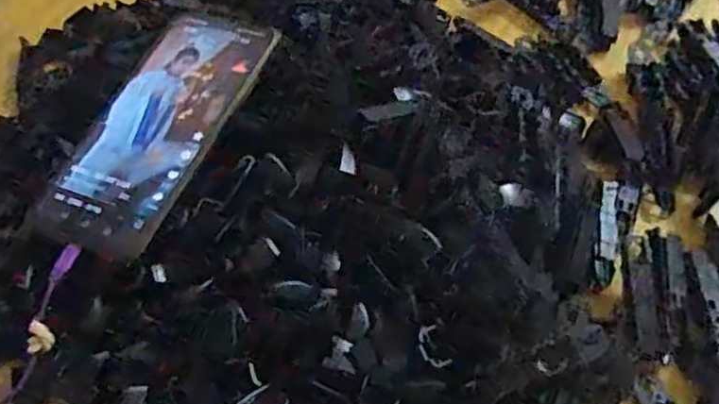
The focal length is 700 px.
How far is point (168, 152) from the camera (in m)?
0.396
